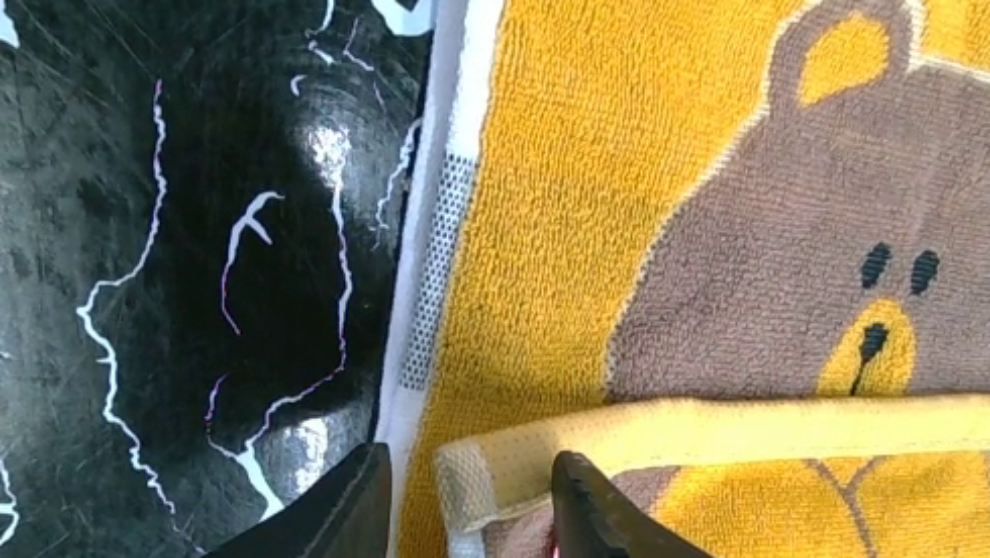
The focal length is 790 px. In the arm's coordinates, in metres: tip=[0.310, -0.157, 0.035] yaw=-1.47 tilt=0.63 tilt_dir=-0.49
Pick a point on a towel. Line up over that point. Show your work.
Towel: pixel (782, 168)
Going straight down, the gripper lands at: (463, 461)
Offset right in the picture ≈ 0.079 m
Offset up in the picture ≈ 0.052 m
Picture right, in the arm's axes = (cos(yaw), sin(yaw)) = (cos(-1.47), sin(-1.47)) = (0.101, -0.995)
Picture up, in the arm's axes = (-sin(yaw), cos(yaw)) = (0.995, 0.101)
Move = offset right · picture right + offset up · picture up = 0.079 · (0.101, -0.995) + 0.052 · (0.995, 0.101) = (0.060, -0.073) m
Goal = tip + move = (0.310, -0.157) + (0.060, -0.073) = (0.370, -0.230) m
Length of the move = √(0.060² + (-0.073)²) = 0.094 m
Lined up already (within 0.02 m)? 0.094 ≥ 0.02, so no
